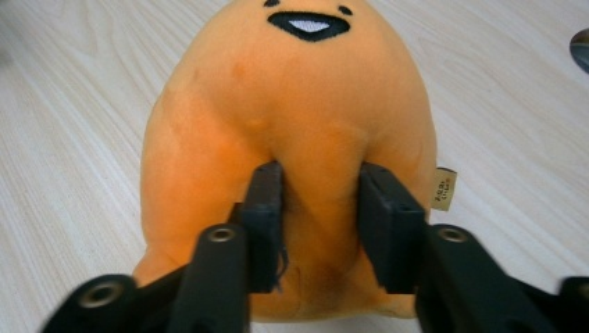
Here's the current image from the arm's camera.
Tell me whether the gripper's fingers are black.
Yes, the gripper's fingers are black.

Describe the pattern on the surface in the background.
It has a light wood-grain pattern with fine streaks.

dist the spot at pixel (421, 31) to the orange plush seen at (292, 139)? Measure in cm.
Straight line: 19.6 cm.

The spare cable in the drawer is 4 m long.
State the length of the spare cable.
4 m

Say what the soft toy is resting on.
The soft toy is on a pale surface that looks like wood.

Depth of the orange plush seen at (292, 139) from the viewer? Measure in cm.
That's 8.6 cm.

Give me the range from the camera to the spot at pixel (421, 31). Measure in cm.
About 22.7 cm.

